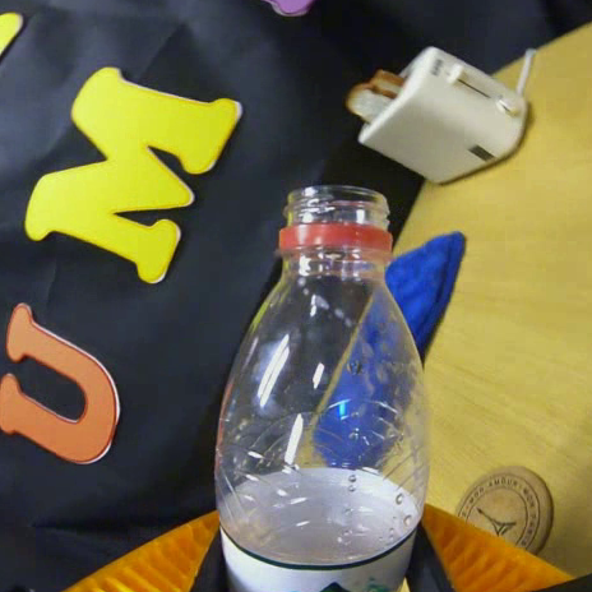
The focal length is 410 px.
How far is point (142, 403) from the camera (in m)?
0.632
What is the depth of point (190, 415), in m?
0.646
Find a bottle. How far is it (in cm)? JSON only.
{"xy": [324, 430], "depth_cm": 9.0}
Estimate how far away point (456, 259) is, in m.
0.445
